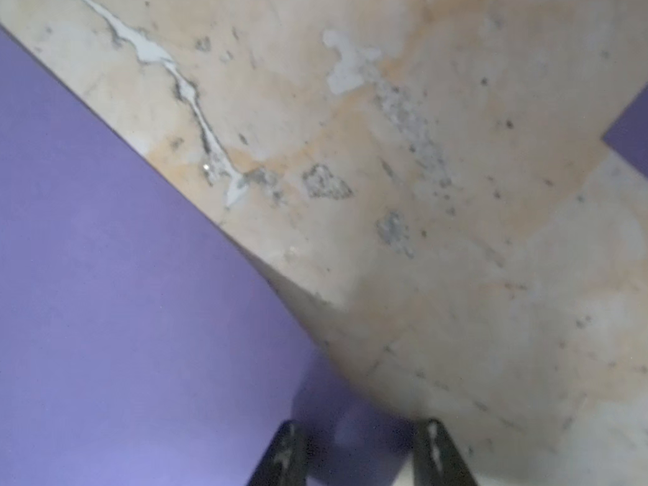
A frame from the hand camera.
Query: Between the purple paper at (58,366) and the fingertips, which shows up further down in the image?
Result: The fingertips.
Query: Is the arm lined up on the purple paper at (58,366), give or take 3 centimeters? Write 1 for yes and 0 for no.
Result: 0
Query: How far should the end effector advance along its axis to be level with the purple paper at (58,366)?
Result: 1.5 centimeters.
